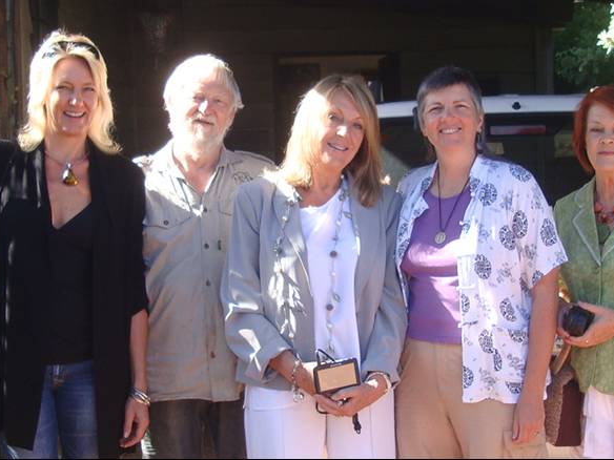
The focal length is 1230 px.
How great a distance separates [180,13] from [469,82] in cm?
659

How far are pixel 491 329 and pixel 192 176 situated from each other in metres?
0.94

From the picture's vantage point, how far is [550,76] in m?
10.4

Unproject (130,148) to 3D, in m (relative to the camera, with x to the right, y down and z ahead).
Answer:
(-1.22, -0.57, 8.60)

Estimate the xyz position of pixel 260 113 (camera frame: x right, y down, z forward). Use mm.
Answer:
(-388, -965, 10257)

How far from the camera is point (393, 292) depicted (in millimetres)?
3220

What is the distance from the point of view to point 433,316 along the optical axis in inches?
126

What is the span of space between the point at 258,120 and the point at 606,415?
23.6 ft

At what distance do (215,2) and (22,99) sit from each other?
16.1 feet

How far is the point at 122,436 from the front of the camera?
341 cm

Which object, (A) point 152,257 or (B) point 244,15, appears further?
(B) point 244,15

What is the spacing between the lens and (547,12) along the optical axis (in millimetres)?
9935

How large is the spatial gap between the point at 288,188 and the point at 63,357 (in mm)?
747

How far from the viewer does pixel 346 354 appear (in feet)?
10.4

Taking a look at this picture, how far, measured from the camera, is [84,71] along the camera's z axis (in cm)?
332

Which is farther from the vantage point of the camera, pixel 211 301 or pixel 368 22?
pixel 368 22

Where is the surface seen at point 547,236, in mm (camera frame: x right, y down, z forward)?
(620, 18, 3179)

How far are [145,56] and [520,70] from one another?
3378mm

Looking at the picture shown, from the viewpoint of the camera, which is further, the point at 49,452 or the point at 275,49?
the point at 275,49

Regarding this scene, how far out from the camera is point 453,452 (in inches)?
129

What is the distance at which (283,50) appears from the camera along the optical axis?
10277mm
